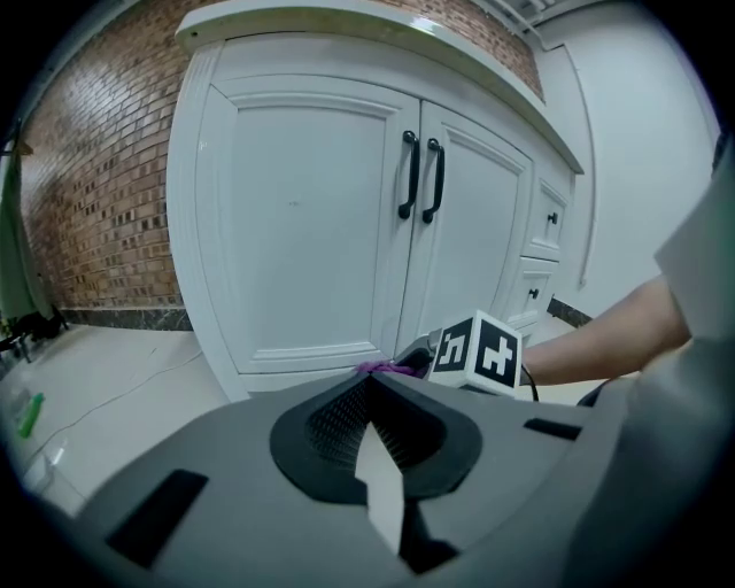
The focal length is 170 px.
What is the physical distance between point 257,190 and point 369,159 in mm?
141

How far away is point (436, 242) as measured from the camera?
25.2 centimetres

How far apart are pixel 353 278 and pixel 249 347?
0.199m

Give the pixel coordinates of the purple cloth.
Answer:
(381, 369)

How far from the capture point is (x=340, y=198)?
0.198 meters

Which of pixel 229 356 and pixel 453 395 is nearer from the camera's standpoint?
pixel 453 395

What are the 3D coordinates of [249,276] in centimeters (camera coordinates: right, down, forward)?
(-15.5, -1.8, 20.1)

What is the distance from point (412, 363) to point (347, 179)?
28.0cm

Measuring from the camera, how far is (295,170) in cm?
17.1

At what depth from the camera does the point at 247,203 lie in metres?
0.169

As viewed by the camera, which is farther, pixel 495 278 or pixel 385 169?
pixel 495 278

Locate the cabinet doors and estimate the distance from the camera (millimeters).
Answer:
[346, 219], 209 millimeters

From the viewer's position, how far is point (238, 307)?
0.210m

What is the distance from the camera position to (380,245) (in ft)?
0.761

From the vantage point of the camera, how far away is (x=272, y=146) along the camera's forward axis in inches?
5.98

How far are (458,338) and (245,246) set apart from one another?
0.261 meters

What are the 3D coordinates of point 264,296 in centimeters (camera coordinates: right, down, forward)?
(-14.2, 1.0, 21.7)

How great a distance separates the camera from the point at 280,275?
0.213m

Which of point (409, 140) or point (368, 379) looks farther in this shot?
point (409, 140)
